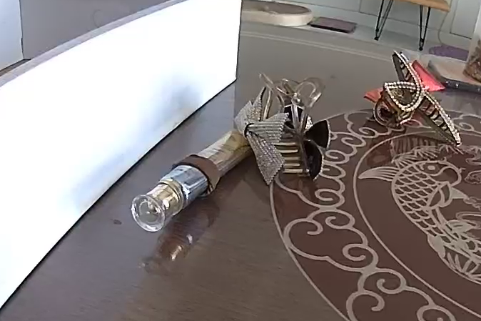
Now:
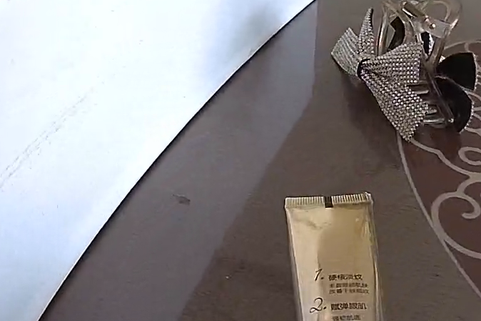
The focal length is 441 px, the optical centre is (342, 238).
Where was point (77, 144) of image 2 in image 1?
[50, 174]
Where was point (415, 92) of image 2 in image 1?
[279, 150]
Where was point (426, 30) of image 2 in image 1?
[291, 104]
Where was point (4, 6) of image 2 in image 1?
[17, 82]
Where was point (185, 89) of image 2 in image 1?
[123, 147]
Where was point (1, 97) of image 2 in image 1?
[11, 136]
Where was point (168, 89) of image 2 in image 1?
[111, 146]
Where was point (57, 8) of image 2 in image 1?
[45, 87]
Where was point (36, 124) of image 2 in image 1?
[27, 156]
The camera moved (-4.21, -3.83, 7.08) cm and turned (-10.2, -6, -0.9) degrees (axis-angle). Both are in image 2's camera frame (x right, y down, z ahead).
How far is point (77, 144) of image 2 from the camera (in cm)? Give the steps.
Same point in image 1: (50, 174)
Lens distortion: too large to triangulate
Depth ≈ 12.4 cm
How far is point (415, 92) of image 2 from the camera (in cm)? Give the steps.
Same point in image 1: (279, 150)
Lens distortion: too large to triangulate
Depth ≈ 19.3 cm
